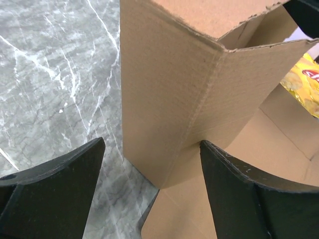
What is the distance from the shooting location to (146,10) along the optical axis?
0.293 feet

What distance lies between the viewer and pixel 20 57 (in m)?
0.23

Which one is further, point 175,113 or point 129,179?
point 129,179

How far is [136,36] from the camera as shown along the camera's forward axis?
10.4cm

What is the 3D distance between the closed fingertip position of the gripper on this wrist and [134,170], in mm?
96

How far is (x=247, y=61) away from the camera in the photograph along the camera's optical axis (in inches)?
3.55

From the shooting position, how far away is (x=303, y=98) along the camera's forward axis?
0.39 meters

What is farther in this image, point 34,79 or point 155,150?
point 34,79

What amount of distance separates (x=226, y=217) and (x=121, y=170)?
155 millimetres

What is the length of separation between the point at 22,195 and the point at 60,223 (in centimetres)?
3.3

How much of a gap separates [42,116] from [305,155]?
1.449ft

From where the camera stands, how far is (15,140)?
0.20 meters

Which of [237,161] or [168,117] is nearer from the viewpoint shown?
[237,161]

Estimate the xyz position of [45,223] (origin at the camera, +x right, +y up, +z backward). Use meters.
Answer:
(-0.045, -0.040, -0.076)

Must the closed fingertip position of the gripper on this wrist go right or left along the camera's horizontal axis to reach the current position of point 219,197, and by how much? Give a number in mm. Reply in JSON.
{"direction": "right", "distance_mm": 38}

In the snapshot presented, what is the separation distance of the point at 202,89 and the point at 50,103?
19.9 centimetres

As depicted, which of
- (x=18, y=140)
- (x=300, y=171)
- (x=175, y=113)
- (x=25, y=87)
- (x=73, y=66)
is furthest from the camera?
(x=300, y=171)

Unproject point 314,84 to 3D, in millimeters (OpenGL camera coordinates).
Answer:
(326, 76, -404)

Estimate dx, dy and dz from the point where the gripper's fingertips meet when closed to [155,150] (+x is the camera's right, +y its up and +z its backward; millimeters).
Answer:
(3, -8, -20)

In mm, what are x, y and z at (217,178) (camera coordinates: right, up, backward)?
(32, -31, -105)

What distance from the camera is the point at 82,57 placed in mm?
269

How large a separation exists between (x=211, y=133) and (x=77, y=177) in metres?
0.10

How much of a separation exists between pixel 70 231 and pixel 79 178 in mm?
26

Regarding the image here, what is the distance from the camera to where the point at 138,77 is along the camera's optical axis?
12.4 centimetres

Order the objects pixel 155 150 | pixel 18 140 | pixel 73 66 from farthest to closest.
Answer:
pixel 73 66 > pixel 18 140 > pixel 155 150

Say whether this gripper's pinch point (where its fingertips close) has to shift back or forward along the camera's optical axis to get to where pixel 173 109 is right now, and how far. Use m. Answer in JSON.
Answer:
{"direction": "back", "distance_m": 0.031}

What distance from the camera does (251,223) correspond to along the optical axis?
6.8 cm
